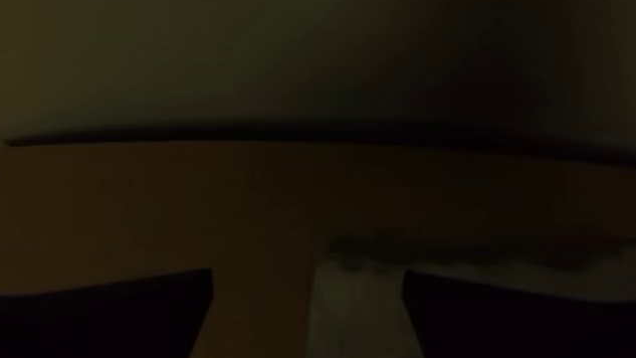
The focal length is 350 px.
So how far away from us is the surface at [503, 100] in this picture?
Answer: Around 0.212 m.
What's the distance from my viewpoint to the surface at [220, 247]?
Answer: Approximately 0.186 m.
Taking depth into account, what's the distance between the surface at [131, 27] and the shirt at [370, 346]?
Answer: It's about 0.217 m.
what is distance of the surface at [427, 55] to the camera
Answer: The camera is 0.183 m from the surface at [427, 55].
